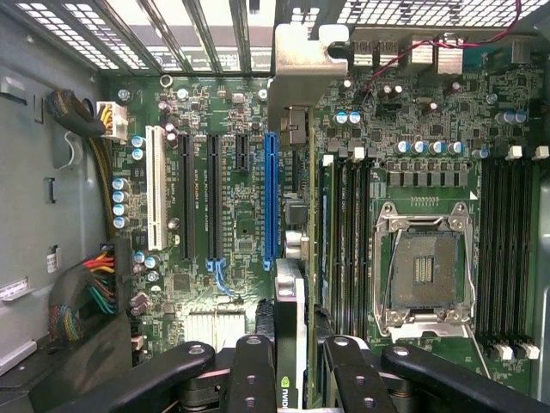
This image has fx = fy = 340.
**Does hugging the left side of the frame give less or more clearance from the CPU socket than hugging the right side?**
More

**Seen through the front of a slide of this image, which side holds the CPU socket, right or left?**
Right

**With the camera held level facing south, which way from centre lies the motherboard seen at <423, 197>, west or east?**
West

